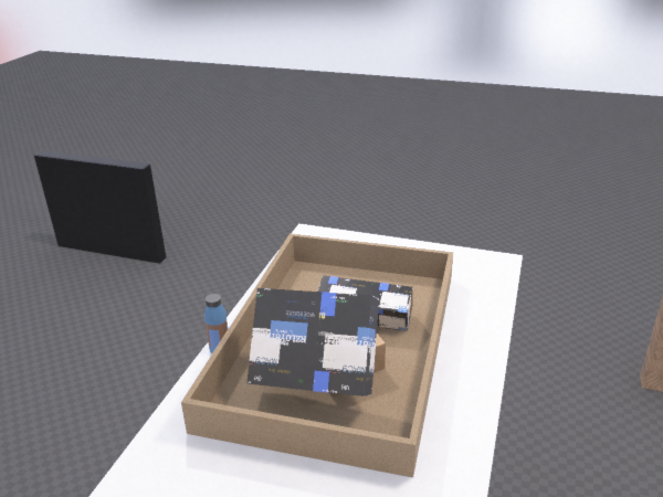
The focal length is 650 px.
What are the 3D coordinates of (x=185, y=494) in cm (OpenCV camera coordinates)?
(-23.2, 39.0, 104.0)

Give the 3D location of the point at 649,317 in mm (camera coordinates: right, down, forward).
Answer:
(1273, 278, 2611)

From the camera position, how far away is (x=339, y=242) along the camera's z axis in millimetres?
1571

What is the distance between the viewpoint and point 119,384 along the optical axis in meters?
2.33

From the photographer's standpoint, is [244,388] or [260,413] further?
[244,388]

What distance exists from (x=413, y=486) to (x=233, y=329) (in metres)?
0.46

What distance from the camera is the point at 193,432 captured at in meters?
1.14

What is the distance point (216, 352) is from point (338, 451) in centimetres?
30.5

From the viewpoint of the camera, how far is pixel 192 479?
1.06 m

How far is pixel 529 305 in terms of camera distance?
8.852 feet

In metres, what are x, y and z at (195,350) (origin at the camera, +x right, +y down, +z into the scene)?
(-0.519, 0.390, 2.491)

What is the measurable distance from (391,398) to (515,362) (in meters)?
1.32

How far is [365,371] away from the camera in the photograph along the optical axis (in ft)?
3.67

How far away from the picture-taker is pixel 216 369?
3.992 ft

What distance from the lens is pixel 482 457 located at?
1.09 metres

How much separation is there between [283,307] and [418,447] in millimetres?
335

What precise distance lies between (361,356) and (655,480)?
131.4 centimetres

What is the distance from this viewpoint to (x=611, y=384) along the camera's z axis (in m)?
2.28

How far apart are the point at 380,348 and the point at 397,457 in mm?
249

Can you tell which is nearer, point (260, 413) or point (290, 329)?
point (260, 413)
